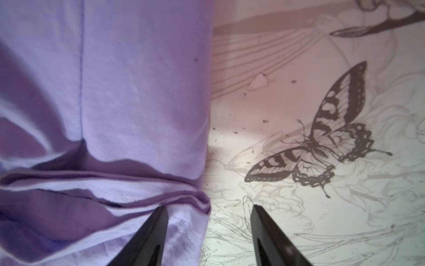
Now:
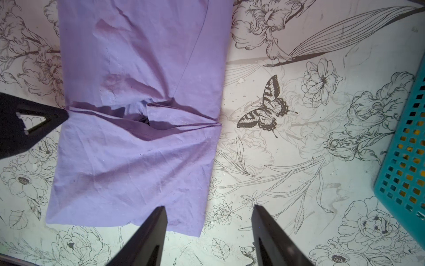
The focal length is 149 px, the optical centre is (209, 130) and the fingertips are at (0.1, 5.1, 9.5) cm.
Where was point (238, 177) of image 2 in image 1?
[245, 246]
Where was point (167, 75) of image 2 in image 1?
[45, 83]
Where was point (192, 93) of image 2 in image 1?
[124, 132]
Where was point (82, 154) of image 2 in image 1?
out of view
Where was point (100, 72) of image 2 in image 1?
out of view
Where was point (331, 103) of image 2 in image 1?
out of view
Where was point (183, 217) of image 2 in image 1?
out of view
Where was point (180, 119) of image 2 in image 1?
[111, 191]
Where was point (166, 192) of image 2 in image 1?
out of view
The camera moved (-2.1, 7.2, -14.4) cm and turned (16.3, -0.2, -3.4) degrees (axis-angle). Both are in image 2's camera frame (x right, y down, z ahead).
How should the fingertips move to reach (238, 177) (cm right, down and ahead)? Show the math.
Match in image 1: (245, 246)
Lens distortion: small
Corrected for the turn = (245, 246) rotated by (-16.3, 0.2, 3.4) degrees = (247, 340)
Disparity in y = 340 - 177 = 163 px
Pixels from centre = 340 - 130 = 210 px
Depth = (focal length * move down - pixels from centre * move ahead) / disparity = (149 * 7.2 - 210 * (-14.4)) / 163 = (1072.8 - (-3024)) / 163 = 4096.8 / 163 = 25.1 cm
Right of the camera ≈ 4.9 cm
Down from the camera ≈ 7.3 cm
From the fingertips = (right, down, depth) - fingertips = (4.9, 7.3, 25.1) - (0.1, 5.1, 9.5) = (4.8, 2.2, 15.6) cm
Between the fingers? no
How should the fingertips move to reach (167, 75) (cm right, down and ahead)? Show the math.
Match in image 1: (45, 83)
Lens distortion: small
Corrected for the turn = (45, 83) rotated by (-16.3, 0.2, 3.4) degrees = (57, 118)
Disparity in x = 57 - 167 = -110 px
Pixels from centre = 57 - 209 = -152 px
Depth = (focal length * move right - pixels from centre * move ahead) / disparity = (149 * (-2.1) - (-152) * (-14.4)) / (-110) = (-312.9 - 2188.8) / (-110) = -2501.7 / (-110) = 22.7 cm
Right of the camera ≈ -6.4 cm
Down from the camera ≈ -7.8 cm
From the fingertips = (right, down, depth) - fingertips = (-6.4, -7.8, 22.7) - (0.1, 5.1, 9.5) = (-6.5, -12.9, 13.2) cm
Between the fingers? no
